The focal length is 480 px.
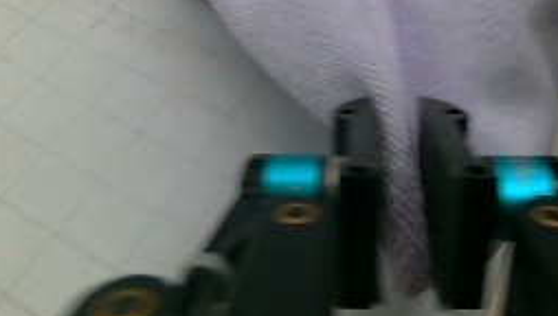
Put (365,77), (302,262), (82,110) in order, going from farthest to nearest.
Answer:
(82,110), (365,77), (302,262)

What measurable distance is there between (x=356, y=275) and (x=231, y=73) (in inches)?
4.49

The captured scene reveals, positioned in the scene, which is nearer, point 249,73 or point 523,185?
point 523,185

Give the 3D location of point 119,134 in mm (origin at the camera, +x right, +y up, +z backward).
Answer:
(-53, 8, -171)

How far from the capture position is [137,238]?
0.154 metres

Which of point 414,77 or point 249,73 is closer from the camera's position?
point 414,77

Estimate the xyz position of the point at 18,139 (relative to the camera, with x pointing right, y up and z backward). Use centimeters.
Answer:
(-8.7, 0.7, -17.5)

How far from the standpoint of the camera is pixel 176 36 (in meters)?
0.190

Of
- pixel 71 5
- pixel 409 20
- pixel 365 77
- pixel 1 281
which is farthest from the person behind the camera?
pixel 71 5

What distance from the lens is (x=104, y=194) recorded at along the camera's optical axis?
0.162 metres

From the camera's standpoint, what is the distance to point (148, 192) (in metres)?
0.161

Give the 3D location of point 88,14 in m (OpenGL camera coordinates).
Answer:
(-0.075, 0.058, -0.199)

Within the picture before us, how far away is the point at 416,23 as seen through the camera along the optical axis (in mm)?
124

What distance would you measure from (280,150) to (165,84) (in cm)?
5.1

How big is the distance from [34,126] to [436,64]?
0.138 meters

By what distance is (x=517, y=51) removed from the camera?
111 millimetres

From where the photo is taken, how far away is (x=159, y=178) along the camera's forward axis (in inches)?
6.39

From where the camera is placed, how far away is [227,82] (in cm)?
17.7

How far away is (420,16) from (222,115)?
0.078m

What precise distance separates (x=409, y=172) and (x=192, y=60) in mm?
112

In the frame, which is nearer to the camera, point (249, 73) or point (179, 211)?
point (179, 211)

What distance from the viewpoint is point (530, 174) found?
7.7 centimetres

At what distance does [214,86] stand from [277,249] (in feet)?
0.399
